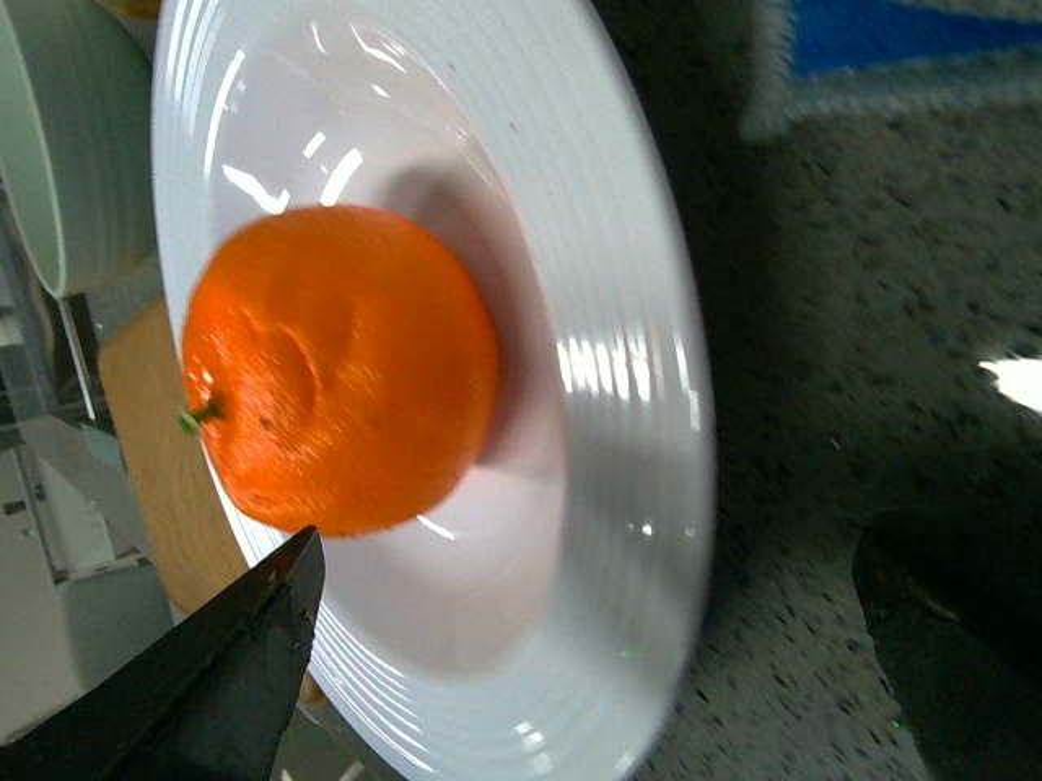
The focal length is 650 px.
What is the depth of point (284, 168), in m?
0.180
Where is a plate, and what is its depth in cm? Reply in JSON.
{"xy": [461, 622], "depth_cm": 16.3}
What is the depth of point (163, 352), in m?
0.334
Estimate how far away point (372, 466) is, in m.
0.121
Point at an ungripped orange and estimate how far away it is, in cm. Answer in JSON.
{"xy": [342, 357], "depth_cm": 11.7}
